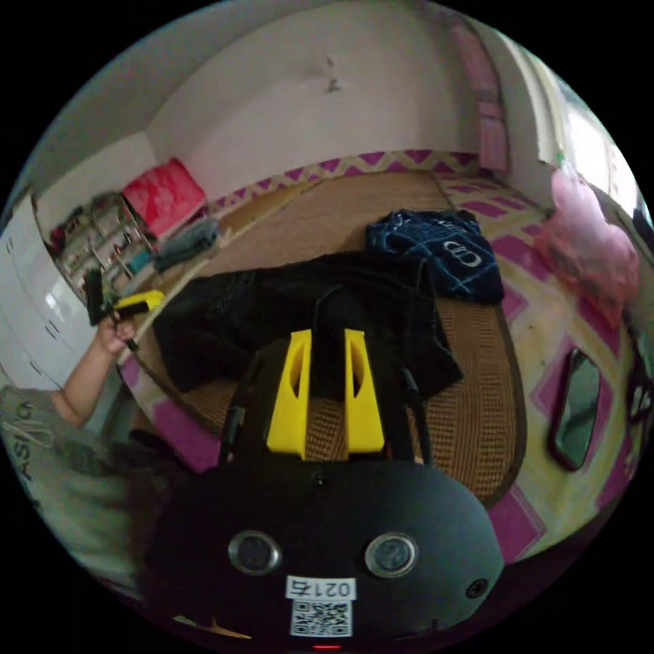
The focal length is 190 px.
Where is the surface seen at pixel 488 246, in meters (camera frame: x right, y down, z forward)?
(0.342, -0.183, 0.306)

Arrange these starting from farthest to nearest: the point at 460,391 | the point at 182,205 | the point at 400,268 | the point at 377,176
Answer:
the point at 182,205 → the point at 377,176 → the point at 400,268 → the point at 460,391

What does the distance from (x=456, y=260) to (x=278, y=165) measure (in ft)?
7.070

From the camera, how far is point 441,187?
78.2 centimetres

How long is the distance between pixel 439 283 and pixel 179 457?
54.6 cm

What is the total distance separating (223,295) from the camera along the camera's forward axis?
1.431 ft

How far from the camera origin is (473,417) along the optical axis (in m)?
0.176

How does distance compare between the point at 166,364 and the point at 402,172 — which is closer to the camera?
the point at 166,364

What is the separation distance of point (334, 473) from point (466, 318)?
315 millimetres

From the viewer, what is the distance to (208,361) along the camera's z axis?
294 mm

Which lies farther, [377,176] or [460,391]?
[377,176]

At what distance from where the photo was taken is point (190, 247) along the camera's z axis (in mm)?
693

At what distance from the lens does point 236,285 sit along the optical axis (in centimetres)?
45.4

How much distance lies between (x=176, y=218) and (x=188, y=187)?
505 mm

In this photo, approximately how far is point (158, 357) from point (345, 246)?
1.898 ft

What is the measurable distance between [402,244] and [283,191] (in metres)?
1.668

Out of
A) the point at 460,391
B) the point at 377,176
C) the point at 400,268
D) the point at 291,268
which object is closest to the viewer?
the point at 460,391

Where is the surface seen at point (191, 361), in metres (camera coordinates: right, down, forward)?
(-0.258, 0.055, 0.309)

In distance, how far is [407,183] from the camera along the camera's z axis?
2.933 feet

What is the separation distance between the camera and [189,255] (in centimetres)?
71.7

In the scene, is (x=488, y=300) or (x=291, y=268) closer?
(x=488, y=300)

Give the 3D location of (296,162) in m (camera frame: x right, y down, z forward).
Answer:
(-0.318, -1.683, 1.473)

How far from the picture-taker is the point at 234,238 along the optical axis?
83.6cm
